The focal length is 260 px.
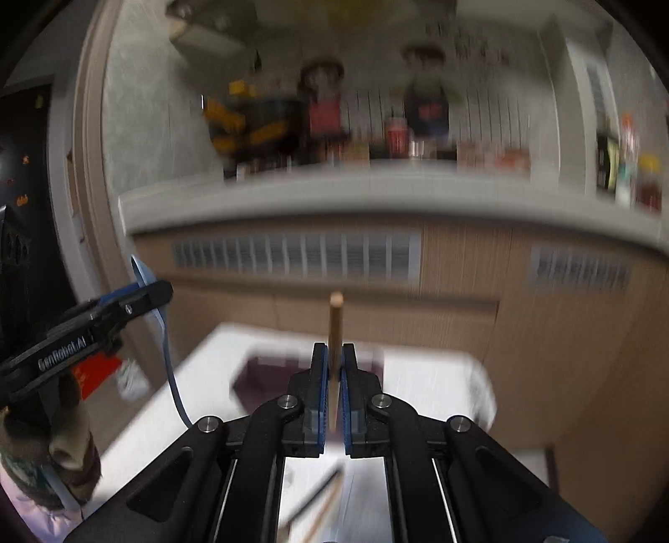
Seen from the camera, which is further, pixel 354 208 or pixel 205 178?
pixel 205 178

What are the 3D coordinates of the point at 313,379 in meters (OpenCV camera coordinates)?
(-0.007, 0.036, 0.091)

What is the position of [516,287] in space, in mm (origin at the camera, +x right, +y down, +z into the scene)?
(314, 8, 359)

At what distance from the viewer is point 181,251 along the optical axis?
0.562m

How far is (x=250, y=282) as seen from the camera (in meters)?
0.527

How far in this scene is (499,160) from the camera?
707 mm

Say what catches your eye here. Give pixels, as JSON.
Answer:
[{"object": "patterned knit glove", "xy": [50, 455]}, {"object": "thin wooden chopstick", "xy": [335, 330]}, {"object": "white lace-covered tabletop", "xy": [431, 376]}]

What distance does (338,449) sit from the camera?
1.000 ft

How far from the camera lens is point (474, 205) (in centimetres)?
31.2

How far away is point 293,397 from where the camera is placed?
0.080m

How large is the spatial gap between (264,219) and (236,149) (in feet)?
1.001

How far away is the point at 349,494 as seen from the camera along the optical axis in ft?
0.785

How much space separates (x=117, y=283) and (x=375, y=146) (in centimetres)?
97.5

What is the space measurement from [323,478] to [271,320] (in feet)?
1.188

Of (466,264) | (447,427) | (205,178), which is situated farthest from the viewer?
(205,178)

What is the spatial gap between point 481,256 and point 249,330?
513mm

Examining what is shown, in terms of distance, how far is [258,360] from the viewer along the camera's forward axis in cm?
34.7

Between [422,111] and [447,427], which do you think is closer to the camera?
[447,427]
